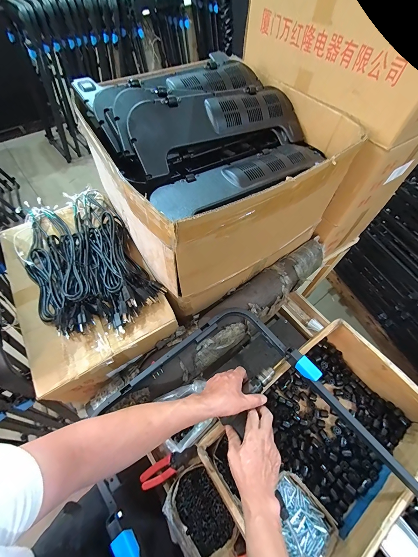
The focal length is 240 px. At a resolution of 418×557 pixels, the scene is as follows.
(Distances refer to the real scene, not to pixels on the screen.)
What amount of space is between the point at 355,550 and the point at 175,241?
69.3 cm

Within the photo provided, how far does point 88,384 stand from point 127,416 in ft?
0.756

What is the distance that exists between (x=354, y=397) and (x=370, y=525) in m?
0.296

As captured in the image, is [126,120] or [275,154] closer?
[126,120]

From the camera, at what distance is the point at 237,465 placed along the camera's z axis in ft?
1.484

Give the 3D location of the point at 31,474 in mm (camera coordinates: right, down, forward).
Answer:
(-209, 230, 278)

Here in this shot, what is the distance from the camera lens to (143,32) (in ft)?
6.488

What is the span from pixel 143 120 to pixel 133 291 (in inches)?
15.02

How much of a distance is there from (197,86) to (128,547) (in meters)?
0.967

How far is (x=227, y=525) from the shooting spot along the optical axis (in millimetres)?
577

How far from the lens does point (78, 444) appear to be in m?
0.353

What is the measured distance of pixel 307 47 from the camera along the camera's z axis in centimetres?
57.2

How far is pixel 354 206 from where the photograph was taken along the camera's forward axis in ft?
2.353

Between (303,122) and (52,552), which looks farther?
(303,122)

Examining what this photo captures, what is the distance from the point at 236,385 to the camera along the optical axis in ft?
1.715

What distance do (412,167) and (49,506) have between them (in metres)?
1.157

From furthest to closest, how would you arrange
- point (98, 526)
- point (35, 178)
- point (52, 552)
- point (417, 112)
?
point (35, 178)
point (417, 112)
point (98, 526)
point (52, 552)

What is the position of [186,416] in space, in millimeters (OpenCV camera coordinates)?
(-42, 263, 452)

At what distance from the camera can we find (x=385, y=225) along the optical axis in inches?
51.75

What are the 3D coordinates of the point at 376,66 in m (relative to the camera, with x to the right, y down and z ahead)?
(0.347, -0.440, 0.492)

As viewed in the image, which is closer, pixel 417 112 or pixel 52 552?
pixel 52 552

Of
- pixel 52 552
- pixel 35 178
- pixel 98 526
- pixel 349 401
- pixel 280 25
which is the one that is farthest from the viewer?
pixel 35 178

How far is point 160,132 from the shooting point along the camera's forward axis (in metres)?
0.499
